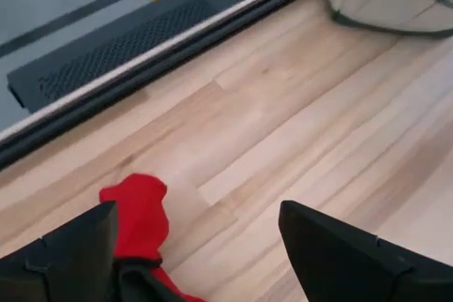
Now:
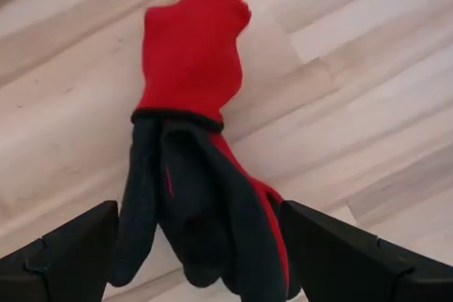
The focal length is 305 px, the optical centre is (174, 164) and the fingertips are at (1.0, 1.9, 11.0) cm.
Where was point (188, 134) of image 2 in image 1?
[138, 273]
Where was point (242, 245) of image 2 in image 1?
out of view
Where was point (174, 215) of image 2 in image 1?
out of view
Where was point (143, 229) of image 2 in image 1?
out of view
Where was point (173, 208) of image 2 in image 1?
out of view
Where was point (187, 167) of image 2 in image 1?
[139, 296]
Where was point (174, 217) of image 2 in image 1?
out of view
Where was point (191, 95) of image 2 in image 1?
[136, 244]
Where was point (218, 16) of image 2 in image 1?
[146, 191]
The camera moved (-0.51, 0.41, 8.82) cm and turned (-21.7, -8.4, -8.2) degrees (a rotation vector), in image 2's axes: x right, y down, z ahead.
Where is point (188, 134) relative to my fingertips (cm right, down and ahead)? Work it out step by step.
In image 1: (138, 273)
Lens distortion: small, but there's too little parallax to triangulate reliably
Estimated depth ~ 15.5 cm
Right of the camera = (x - centre x) * depth / focal length = (188 - 174) * 15.5 / 305 = 0.7 cm
Down from the camera = (y - centre y) * depth / focal length = (134 - 164) * 15.5 / 305 = -1.5 cm
Offset = (right, down, depth) - fingertips = (0.7, -1.5, 15.5) - (1.0, 1.9, 11.0) = (-0.3, -3.4, 4.5) cm
If I closed now, would that point be between the fingertips? no
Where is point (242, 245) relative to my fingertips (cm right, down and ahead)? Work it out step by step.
In image 1: out of view, so can't triangulate
Estimated depth ~ 15.5 cm
Right of the camera = (x - centre x) * depth / focal length = (242 - 174) * 15.5 / 305 = 3.5 cm
Down from the camera = (y - centre y) * depth / focal length = (245 - 164) * 15.5 / 305 = 4.1 cm
Offset = (right, down, depth) - fingertips = (3.5, 4.1, 15.5) - (1.0, 1.9, 11.0) = (2.5, 2.2, 4.5) cm
If I closed now, would that point be between the fingertips? no
